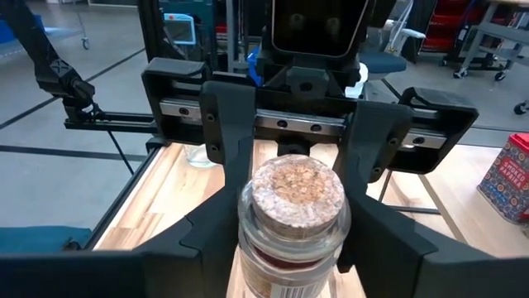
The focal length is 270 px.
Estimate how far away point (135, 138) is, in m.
2.024
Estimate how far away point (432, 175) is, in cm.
36.5
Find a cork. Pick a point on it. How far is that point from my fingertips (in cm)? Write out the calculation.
Where the fingertips would meet: pixel (291, 197), depth ~ 10.9 cm
Cork: pixel (298, 192), depth ~ 8.6 cm
Ahead = object depth - fingertip depth = 8.6 - 10.9 = -2.3 cm
Right of the fingertips ~ 0.0 cm
Down from the fingertips ~ -0.5 cm
Total distance = sqrt(ahead**2 + right**2 + down**2) = sqrt((-2.3)**2 + 0.0**2 + (-0.5)**2) = 2.4 cm
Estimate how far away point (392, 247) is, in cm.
6.9
